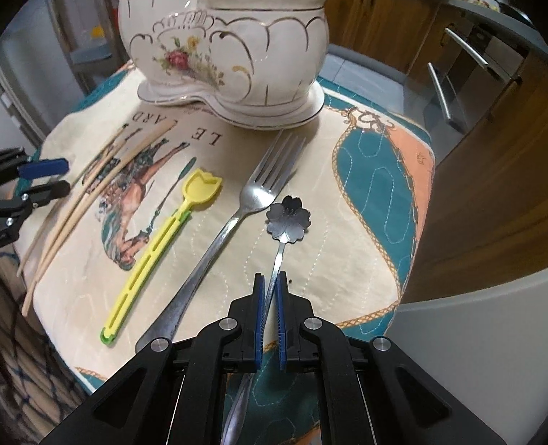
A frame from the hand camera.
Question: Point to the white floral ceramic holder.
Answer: (228, 52)

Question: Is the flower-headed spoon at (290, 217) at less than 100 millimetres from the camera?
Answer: no

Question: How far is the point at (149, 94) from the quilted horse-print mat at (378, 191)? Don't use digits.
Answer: two hundred twenty-two millimetres

